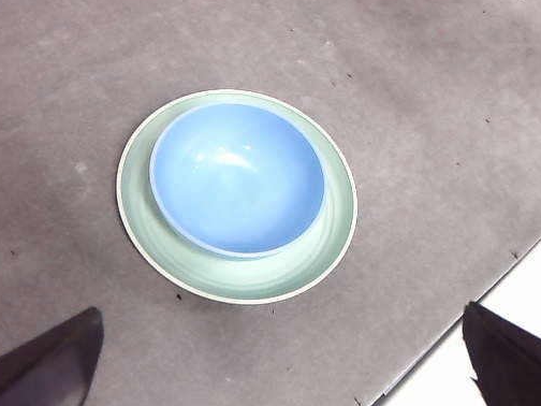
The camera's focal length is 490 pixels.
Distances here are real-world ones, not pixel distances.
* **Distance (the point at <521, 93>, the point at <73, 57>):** 499 millimetres
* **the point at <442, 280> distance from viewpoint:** 439 millimetres
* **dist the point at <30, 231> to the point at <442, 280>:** 347 millimetres
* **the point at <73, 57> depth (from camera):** 457 millimetres
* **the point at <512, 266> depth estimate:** 466 millimetres
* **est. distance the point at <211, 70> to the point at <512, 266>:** 351 millimetres
